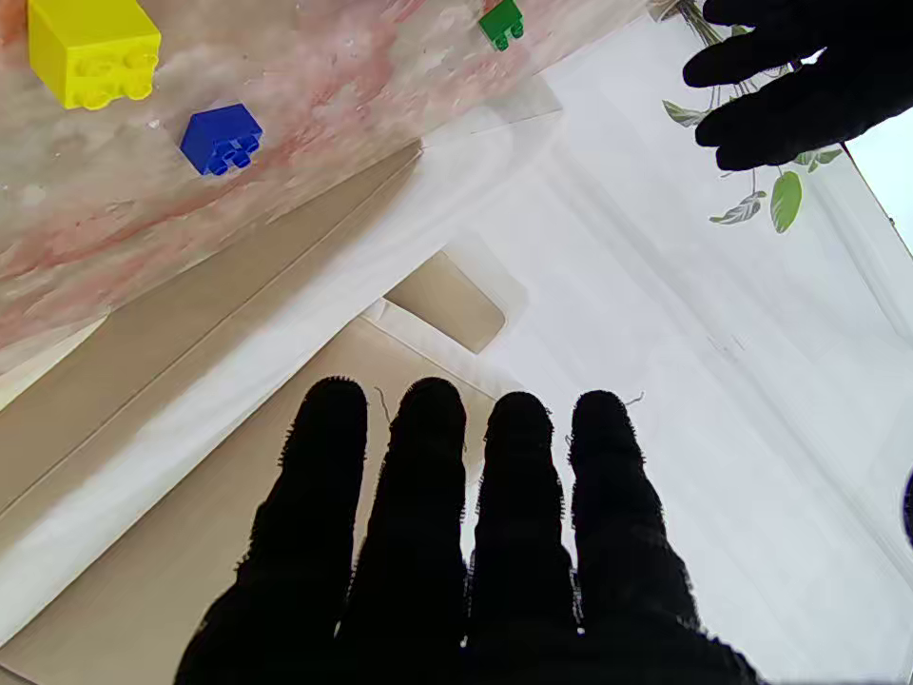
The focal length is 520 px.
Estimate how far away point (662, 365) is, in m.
0.733
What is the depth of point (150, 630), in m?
0.409
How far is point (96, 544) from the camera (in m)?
0.408
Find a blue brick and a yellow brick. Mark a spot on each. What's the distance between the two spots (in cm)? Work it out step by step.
Blue brick: pixel (220, 139), depth ≈ 28.8 cm
Yellow brick: pixel (94, 49), depth ≈ 17.1 cm
Gap in the image plane ≈ 2.9 cm
Depth gap = 28.8 − 17.1 = 11.7 cm
Straight-line distance = √(gap in the image plane² + depth gap²) = √(2.9² + 11.7²) = 12.1 cm
